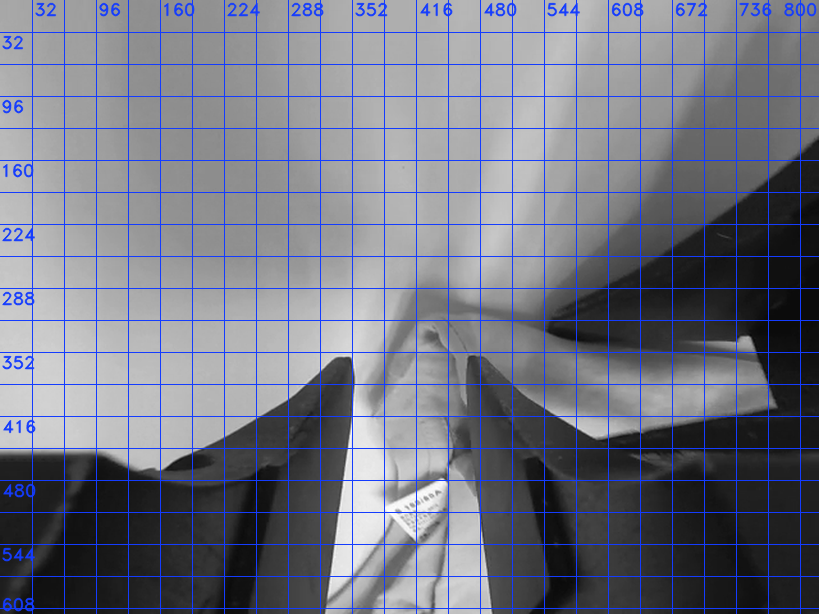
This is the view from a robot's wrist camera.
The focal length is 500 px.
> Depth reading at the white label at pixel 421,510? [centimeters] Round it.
22 cm
